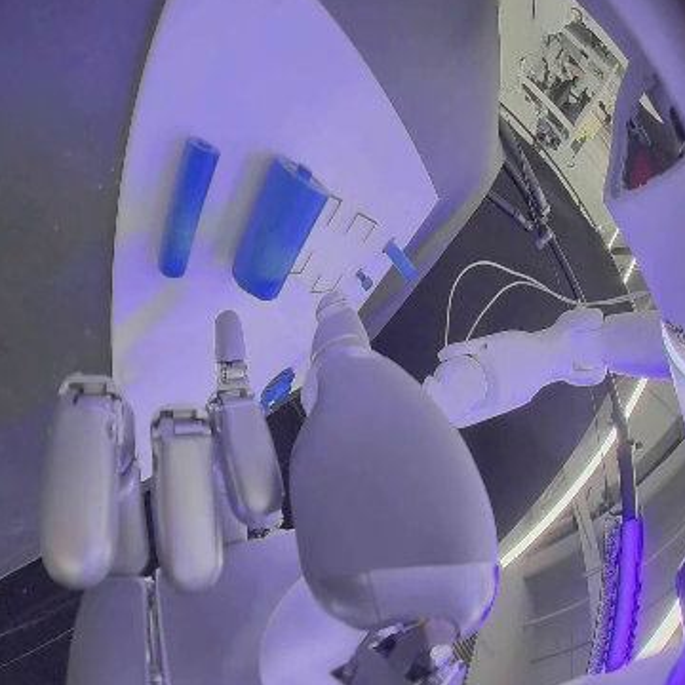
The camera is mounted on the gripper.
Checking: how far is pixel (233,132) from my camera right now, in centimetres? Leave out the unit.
9.1
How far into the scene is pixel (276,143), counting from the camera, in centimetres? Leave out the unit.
11.2
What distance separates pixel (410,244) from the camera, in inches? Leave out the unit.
16.5
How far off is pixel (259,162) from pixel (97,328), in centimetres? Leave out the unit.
10.8
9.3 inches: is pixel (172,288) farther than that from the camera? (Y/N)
N
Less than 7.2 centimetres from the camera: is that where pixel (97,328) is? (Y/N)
N
